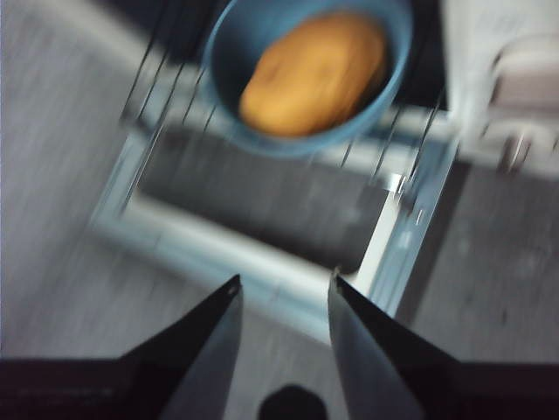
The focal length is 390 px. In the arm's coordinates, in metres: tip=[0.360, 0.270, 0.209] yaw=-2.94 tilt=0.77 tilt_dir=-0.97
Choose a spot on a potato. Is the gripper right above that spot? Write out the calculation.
Potato: pixel (313, 79)
Where the gripper would land: (371, 317)
Gap right in the picture ≈ -0.002 m
Gap up in the picture ≈ 0.114 m
Picture right, in the arm's axes = (cos(yaw), sin(yaw)) = (cos(-2.94), sin(-2.94)) = (-0.980, -0.200)
Picture up, in the arm's axes = (-sin(yaw), cos(yaw)) = (0.200, -0.980)
Move = gap right · picture right + gap up · picture up = -0.002 · (-0.980, -0.200) + 0.114 · (0.200, -0.980) = (0.025, -0.111) m
New position = tip + move = (0.360, 0.270) + (0.025, -0.111) = (0.385, 0.159) m
Length of the move = √(0.025² + (-0.111)²) = 0.114 m
Lined up (within 0.02 m)? 0.114 ≥ 0.02, so no
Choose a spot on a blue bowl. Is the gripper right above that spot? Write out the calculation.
Blue bowl: pixel (249, 25)
Where the gripper would land: (371, 317)
Gap right in the picture ≈ -0.053 m
Gap up in the picture ≈ 0.182 m
Picture right, in the arm's axes = (cos(yaw), sin(yaw)) = (cos(-2.94), sin(-2.94)) = (-0.980, -0.200)
Picture up, in the arm's axes = (-sin(yaw), cos(yaw)) = (0.200, -0.980)
Move = gap right · picture right + gap up · picture up = -0.053 · (-0.980, -0.200) + 0.182 · (0.200, -0.980) = (0.088, -0.168) m
New position = tip + move = (0.360, 0.270) + (0.088, -0.168) = (0.448, 0.102) m
Length of the move = √(0.088² + (-0.168)²) = 0.190 m
Lined up (within 0.02 m)? 0.190 ≥ 0.02, so no
